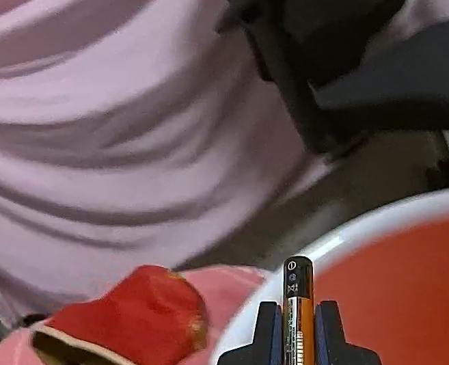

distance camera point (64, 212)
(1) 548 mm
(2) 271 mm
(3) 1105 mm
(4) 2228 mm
3
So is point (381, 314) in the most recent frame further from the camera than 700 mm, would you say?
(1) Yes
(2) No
2
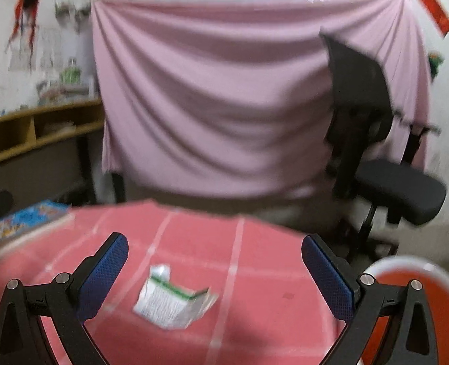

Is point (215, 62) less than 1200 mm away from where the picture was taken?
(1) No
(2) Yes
2
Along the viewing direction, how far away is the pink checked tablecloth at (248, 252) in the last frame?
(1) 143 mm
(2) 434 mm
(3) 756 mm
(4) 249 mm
4
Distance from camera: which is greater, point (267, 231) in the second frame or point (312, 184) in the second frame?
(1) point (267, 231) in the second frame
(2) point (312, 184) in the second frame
2
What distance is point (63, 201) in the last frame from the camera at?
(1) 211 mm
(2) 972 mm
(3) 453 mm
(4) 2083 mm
2
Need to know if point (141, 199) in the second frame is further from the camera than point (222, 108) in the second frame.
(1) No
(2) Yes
2
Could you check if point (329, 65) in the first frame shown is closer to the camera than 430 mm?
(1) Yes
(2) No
2
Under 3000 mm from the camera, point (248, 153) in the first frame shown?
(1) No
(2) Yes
2
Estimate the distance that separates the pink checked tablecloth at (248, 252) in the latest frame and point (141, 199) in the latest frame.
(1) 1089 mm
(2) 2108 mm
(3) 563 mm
1
